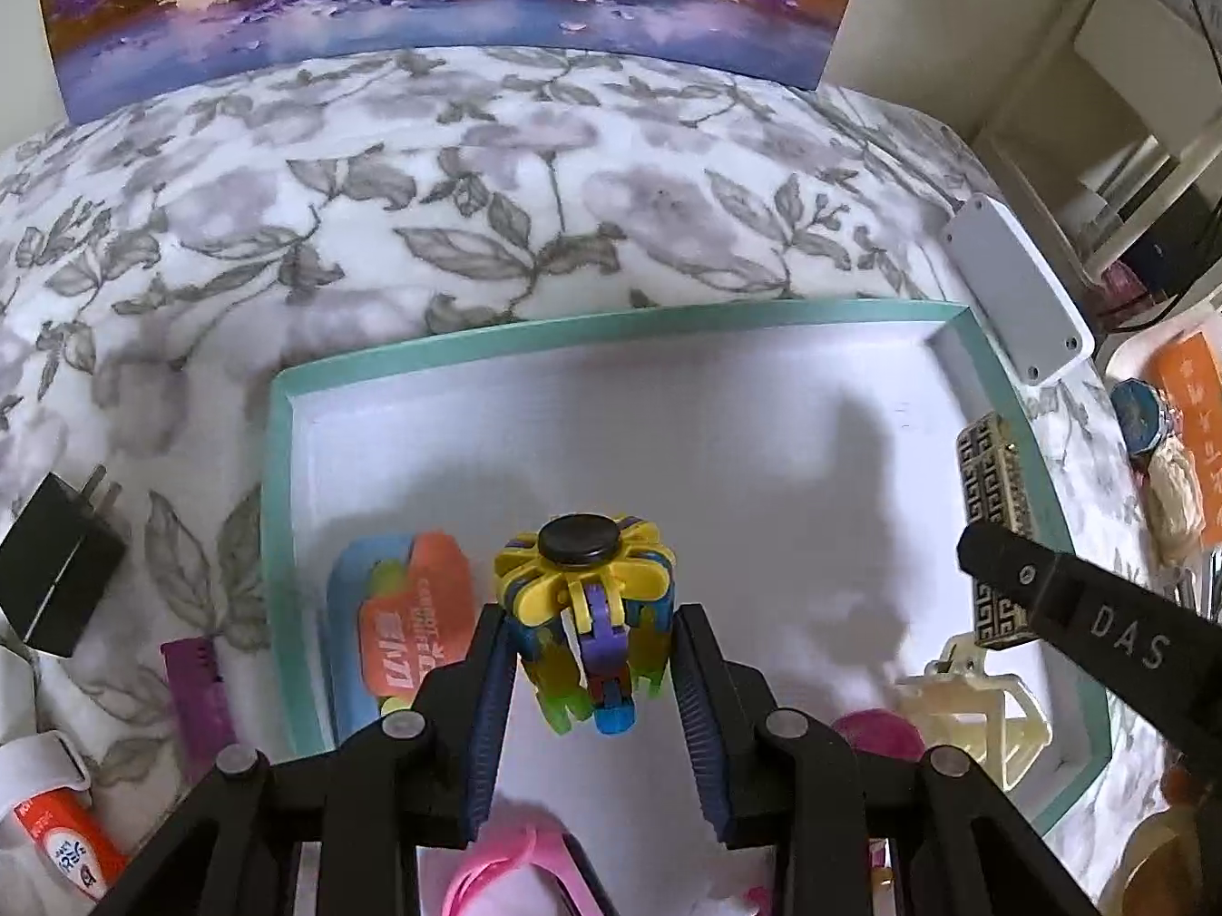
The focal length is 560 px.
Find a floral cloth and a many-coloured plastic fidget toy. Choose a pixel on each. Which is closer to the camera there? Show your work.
Floral cloth: at (400, 196), depth ≈ 21.5 cm
Many-coloured plastic fidget toy: at (591, 581), depth ≈ 10.2 cm
Comparison: 10.2 < 21.5
Closer: many-coloured plastic fidget toy
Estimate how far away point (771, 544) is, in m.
0.18
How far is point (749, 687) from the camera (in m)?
0.09
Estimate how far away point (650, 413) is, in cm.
19.1
